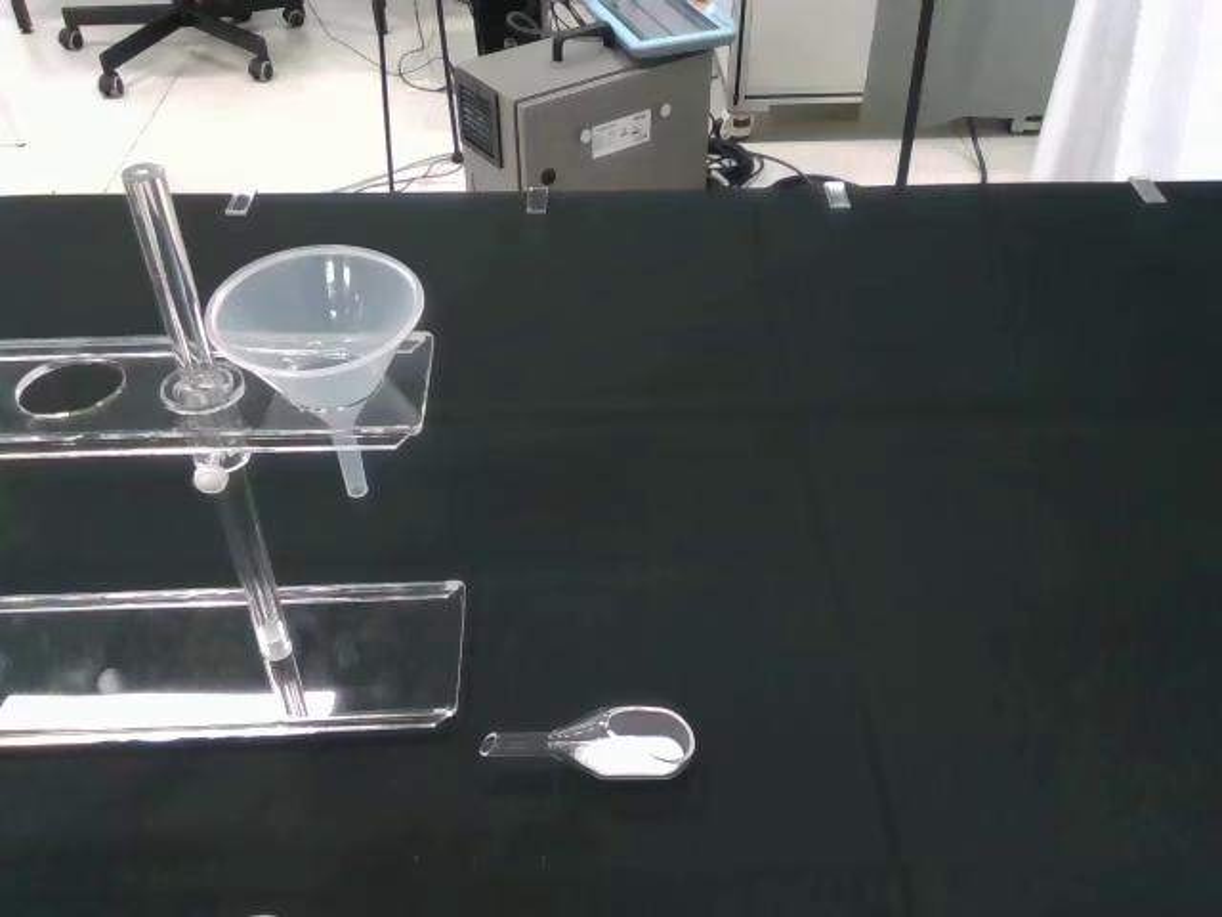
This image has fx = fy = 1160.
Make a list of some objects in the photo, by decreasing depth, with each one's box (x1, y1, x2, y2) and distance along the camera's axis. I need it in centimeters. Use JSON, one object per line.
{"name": "gray metal box", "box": [454, 40, 712, 191], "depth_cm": 177.4}
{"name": "white curtain", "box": [1031, 0, 1222, 181], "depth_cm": 128.4}
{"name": "clear acrylic rack", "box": [0, 164, 466, 749], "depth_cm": 62.7}
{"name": "glass weighing scoop", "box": [479, 707, 695, 779], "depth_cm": 58.8}
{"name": "clear glass tube", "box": [218, 466, 307, 718], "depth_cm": 58.7}
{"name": "white plastic funnel", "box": [206, 246, 424, 497], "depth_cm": 53.6}
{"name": "clear glass tube", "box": [122, 164, 212, 376], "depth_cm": 45.9}

